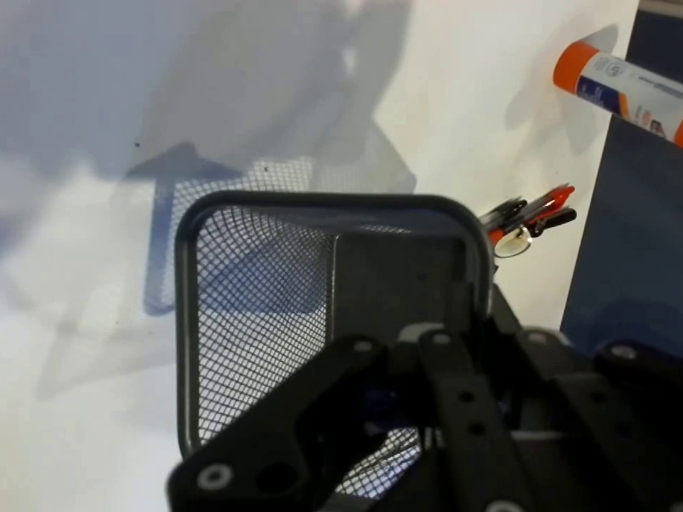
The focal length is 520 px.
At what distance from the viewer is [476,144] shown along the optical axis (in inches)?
11.55

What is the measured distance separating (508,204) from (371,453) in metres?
0.276

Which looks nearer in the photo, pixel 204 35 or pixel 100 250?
pixel 204 35

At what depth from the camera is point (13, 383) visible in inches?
8.03

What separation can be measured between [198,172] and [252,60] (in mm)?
44

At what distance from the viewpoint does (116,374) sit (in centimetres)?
23.2

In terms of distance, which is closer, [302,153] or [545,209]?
[302,153]

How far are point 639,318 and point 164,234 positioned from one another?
104.0 cm

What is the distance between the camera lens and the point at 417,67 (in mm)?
230

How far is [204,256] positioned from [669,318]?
102.6 cm

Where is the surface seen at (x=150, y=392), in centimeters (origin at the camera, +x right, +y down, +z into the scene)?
(-9.0, 6.4, 25.2)

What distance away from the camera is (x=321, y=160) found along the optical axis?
0.228m

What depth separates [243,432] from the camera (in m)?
0.097

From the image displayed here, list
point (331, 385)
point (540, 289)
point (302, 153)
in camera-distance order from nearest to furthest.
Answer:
1. point (331, 385)
2. point (302, 153)
3. point (540, 289)

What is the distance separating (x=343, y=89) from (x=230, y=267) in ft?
0.285

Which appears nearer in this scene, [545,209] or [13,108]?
[13,108]

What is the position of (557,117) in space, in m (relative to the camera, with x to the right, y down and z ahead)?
(0.142, -0.091, 0.336)

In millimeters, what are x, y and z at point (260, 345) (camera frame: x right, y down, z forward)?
(-31, 34, 202)

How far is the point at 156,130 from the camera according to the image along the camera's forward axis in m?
0.176

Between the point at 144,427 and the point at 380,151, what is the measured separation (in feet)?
0.587

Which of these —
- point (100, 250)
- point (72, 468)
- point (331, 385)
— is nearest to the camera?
point (331, 385)

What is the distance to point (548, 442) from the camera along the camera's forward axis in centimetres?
9.2

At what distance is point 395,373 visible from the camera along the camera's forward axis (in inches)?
4.54
